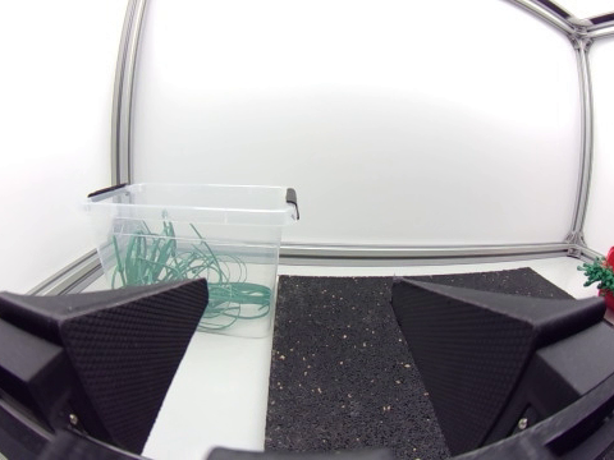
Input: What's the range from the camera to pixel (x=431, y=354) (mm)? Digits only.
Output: 81
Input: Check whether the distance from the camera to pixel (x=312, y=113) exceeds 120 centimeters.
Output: Nope
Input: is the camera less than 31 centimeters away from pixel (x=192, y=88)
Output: Nope
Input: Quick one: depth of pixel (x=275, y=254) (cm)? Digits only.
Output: 31.6
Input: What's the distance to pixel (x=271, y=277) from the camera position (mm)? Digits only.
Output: 328
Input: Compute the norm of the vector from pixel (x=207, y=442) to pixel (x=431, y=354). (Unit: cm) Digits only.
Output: 22.7
